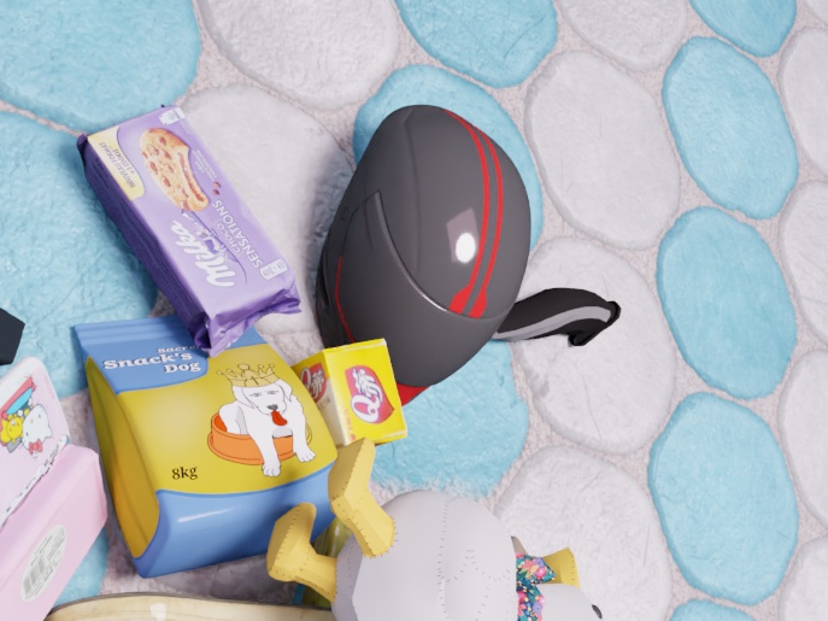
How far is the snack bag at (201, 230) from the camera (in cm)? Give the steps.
Edge pixels: (113, 125), (250, 326)
True span across the line of sight ≈ 19.5 cm
Span in pixels = sqrt((250 - 113)^2 + (326 - 125)^2) = 243 px
Focal length ≈ 1110 px
Depth = focal length * true span / span in pixels = 1110 * 19.5 / 243 = 89.1 cm
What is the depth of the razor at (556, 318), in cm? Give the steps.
Edge pixels: (508, 312), (616, 320)
True span across the line of sight ≈ 10.6 cm
Span in pixels = sqrt((616 - 508)^2 + (320 - 312)^2) = 108 px
Depth = focal length * true span / span in pixels = 1110 * 10.6 / 108 = 108.9 cm
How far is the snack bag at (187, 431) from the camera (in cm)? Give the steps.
Edge pixels: (168, 316), (223, 563)
True span across the line of sight ≈ 19.7 cm
Span in pixels = sqrt((223 - 168)^2 + (563 - 316)^2) = 253 px
Depth = focal length * true span / span in pixels = 1110 * 19.7 / 253 = 86.4 cm
